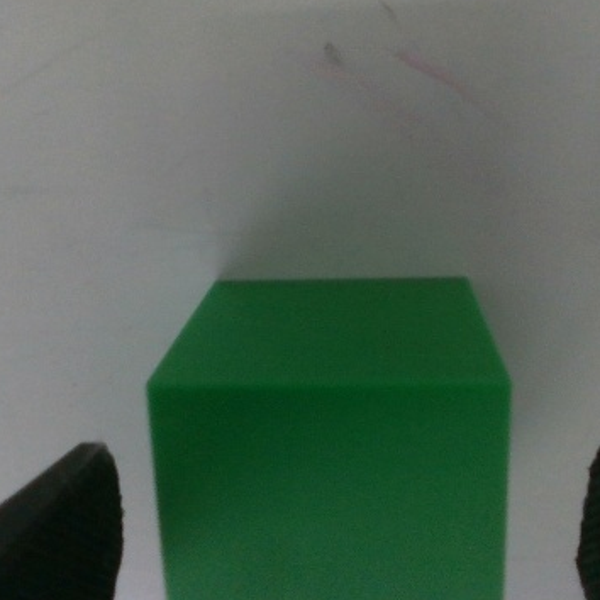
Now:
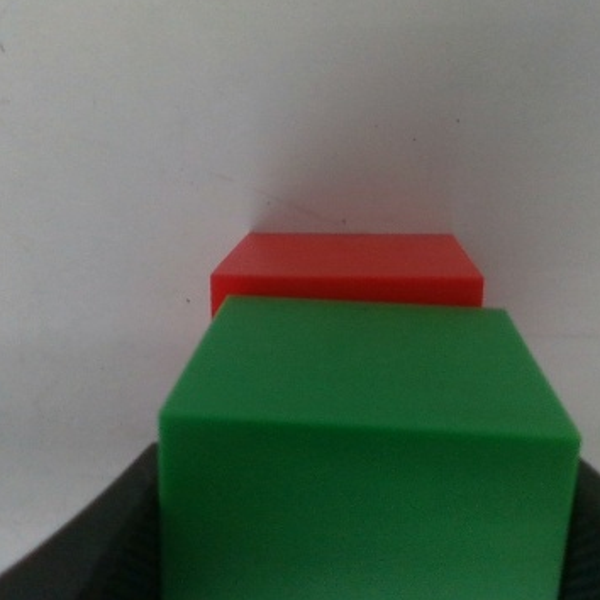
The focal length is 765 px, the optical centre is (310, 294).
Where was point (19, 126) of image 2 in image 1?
out of view
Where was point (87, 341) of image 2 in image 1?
out of view
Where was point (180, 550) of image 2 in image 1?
on the gripper
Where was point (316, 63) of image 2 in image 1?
out of view
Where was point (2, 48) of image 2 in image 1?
out of view
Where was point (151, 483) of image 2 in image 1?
on the gripper
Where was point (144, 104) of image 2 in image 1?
out of view
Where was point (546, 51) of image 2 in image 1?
out of view
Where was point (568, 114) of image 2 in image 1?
out of view
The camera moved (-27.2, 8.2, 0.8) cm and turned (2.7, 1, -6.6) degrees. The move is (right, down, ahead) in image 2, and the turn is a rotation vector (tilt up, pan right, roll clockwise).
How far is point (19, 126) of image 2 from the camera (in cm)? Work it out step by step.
In image 1: out of view, so can't triangulate
Estimated depth ≈ 17.7 cm
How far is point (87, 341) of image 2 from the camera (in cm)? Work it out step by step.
In image 1: out of view, so can't triangulate
Estimated depth ≈ 19.3 cm
